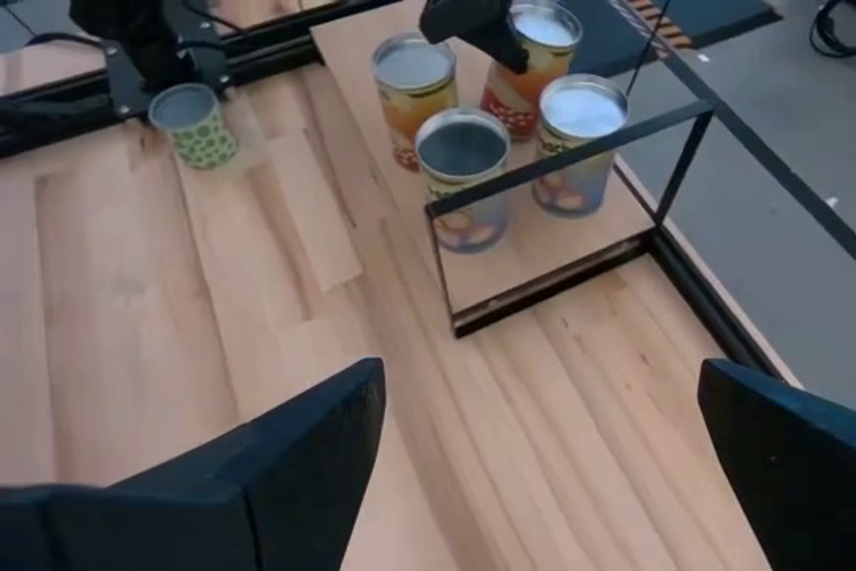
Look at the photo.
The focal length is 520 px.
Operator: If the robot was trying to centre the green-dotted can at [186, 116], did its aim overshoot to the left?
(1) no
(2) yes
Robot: (1)
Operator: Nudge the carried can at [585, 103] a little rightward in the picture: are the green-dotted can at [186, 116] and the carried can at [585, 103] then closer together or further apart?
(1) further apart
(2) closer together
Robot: (1)
